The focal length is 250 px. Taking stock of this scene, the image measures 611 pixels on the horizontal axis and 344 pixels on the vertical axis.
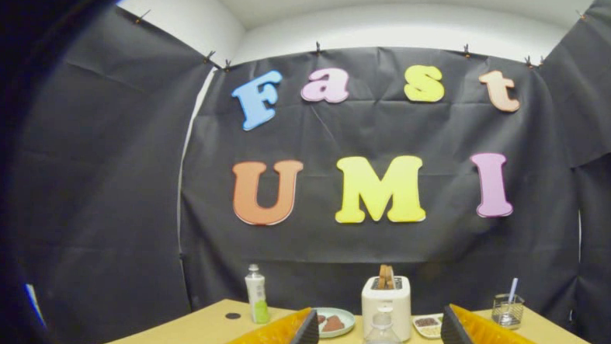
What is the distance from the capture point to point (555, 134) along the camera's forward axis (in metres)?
0.693

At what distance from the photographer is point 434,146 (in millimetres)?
865

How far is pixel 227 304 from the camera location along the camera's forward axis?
0.788 m

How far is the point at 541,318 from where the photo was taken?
12.61 inches

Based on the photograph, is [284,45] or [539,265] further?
[284,45]

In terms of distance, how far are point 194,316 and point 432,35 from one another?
6.142 ft

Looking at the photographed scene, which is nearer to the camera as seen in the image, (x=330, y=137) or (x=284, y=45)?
(x=330, y=137)

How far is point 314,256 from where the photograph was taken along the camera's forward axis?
847 millimetres

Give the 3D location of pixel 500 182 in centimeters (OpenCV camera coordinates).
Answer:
(72.5, 2.0, 73.9)

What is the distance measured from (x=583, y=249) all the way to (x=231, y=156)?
159.6cm

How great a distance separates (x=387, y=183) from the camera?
873 mm

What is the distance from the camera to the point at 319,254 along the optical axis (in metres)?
0.846

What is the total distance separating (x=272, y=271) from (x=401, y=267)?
47.5 centimetres

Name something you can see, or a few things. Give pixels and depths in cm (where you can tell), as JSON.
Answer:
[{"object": "glass", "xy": [507, 310]}, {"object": "small dish", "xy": [428, 325], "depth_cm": 47.4}, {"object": "white toaster", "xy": [386, 304], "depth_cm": 45.5}]

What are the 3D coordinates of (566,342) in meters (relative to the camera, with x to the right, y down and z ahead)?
(0.525, 0.410, 0.167)

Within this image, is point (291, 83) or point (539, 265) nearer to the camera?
point (539, 265)

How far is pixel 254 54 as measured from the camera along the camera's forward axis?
145.2cm

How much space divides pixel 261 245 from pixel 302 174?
0.348 m
